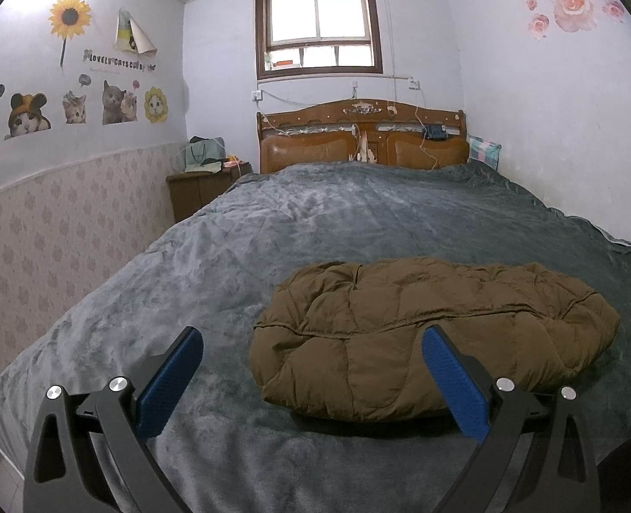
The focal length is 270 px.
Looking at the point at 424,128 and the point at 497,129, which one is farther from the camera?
the point at 424,128

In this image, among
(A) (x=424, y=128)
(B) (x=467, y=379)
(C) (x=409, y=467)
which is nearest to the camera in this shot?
(B) (x=467, y=379)

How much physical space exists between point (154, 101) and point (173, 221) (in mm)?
1045

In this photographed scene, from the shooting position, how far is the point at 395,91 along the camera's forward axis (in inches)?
73.14

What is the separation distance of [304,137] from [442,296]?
203.2cm

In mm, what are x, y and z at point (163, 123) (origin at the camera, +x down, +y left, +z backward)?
(-1093, 1245, -1726)

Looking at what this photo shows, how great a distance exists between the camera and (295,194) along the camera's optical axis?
51.18 inches

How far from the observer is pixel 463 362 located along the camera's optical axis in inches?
3.07

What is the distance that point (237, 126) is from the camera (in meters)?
2.074

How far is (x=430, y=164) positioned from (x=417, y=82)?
75.7 centimetres

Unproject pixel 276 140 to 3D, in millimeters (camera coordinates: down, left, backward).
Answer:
(-964, 320, -2049)

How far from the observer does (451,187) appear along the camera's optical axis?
4.584 ft

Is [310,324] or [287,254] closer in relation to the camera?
[310,324]

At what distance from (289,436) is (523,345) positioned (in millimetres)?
269

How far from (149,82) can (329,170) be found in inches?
63.22

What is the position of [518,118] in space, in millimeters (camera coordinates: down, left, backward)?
(-868, -1294, -1145)

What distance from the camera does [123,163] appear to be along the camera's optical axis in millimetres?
1357

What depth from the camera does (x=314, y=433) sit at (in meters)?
0.239

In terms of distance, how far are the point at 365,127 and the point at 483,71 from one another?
1.132 metres

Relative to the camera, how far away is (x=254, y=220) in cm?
92.4

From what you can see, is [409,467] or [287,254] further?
[287,254]

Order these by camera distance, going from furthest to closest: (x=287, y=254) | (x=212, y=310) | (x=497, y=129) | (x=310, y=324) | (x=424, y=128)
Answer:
(x=424, y=128) > (x=497, y=129) > (x=287, y=254) > (x=212, y=310) > (x=310, y=324)

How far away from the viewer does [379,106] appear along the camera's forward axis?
74.78 inches
